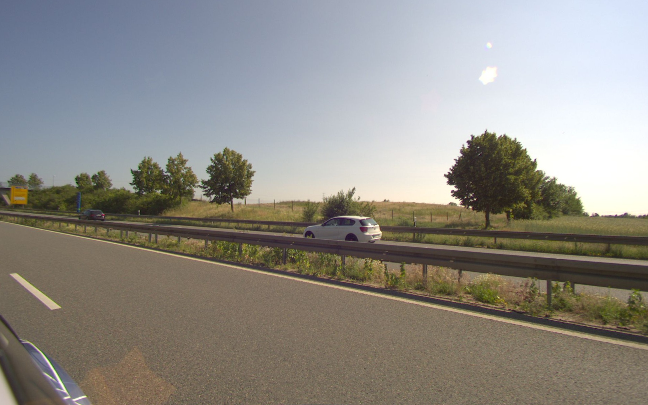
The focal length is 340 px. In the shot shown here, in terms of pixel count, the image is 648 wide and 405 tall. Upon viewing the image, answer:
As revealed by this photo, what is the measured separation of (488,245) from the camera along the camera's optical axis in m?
15.6

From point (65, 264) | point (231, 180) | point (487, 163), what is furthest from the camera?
point (231, 180)

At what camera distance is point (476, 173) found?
82.7 ft

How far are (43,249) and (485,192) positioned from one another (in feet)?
87.9

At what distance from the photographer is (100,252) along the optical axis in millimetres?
11395

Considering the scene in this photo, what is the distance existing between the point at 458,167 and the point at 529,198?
5.36 m

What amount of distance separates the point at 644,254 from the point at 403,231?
27.5 ft

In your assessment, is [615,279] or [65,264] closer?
[615,279]

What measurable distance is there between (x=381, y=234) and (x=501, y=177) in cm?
1529

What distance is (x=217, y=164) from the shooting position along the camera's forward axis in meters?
38.2

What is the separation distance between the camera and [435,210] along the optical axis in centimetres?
7060

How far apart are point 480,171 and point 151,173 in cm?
5327

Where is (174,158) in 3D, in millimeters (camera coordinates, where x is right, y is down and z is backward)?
(-20945, -6021, -49016)

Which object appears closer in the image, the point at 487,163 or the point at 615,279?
the point at 615,279

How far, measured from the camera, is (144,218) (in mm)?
40201

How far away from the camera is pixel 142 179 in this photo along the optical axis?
186 feet

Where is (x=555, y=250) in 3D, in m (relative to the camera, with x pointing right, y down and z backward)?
(9.56, 1.94, -13.63)

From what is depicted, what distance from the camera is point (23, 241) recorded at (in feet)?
49.7

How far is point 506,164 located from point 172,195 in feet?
131

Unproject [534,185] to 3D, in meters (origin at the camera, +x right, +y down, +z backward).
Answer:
(20.61, -1.44, -32.24)

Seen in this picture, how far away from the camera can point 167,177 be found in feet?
154

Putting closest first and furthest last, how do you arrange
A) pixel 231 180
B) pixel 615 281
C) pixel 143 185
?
pixel 615 281
pixel 231 180
pixel 143 185

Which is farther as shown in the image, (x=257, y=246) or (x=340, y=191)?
(x=340, y=191)
